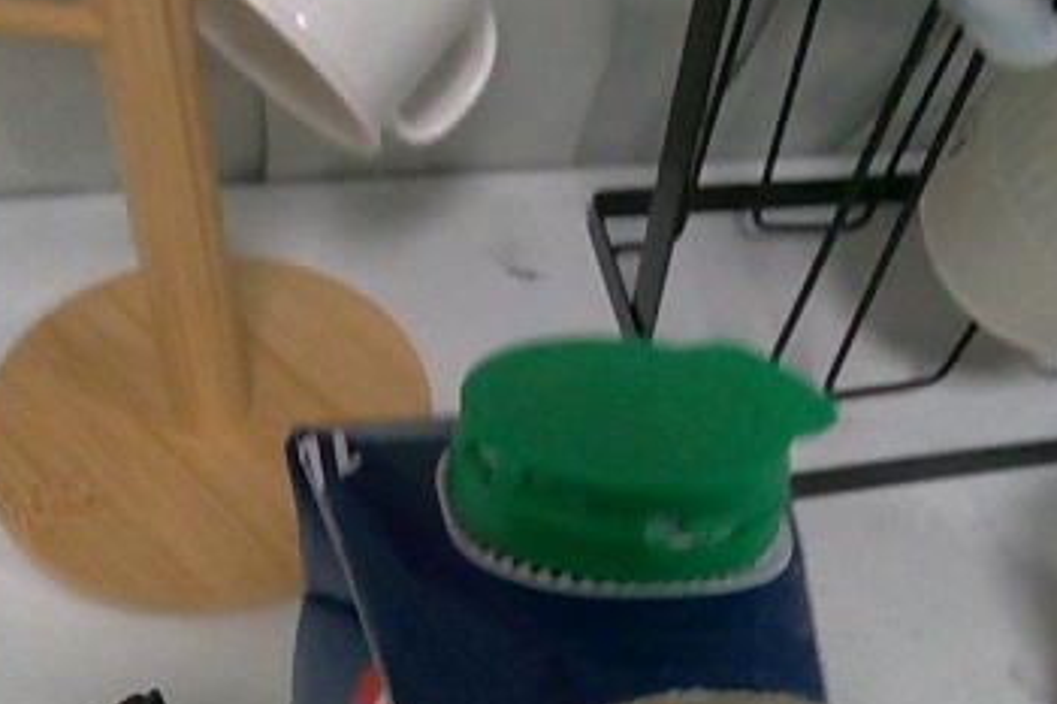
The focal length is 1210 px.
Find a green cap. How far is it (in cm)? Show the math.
Position in the image: (608, 457)
Endpoints: (452, 451), (786, 470)
Span in the image = √((786 - 452)² + (470 - 451)²) = 335 px
Physical span ≈ 2.9 cm
Depth = focal length · physical span / span in the image = 1210 · 2.9 / 335 = 10.5 cm
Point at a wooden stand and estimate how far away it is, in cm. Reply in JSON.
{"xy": [137, 418], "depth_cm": 33.7}
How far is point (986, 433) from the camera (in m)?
0.38
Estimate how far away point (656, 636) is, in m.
0.09
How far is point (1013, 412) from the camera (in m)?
0.39
